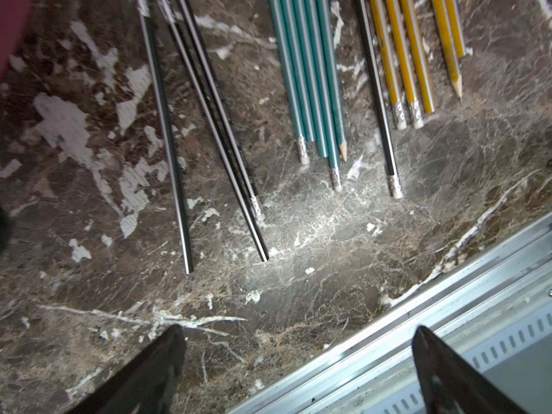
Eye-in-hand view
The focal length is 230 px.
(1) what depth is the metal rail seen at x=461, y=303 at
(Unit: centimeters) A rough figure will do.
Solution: Close to 24 cm.
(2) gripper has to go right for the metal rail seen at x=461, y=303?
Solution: Yes
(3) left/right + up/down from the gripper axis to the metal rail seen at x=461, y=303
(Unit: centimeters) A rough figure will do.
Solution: Move the gripper 17 cm right and 10 cm down.
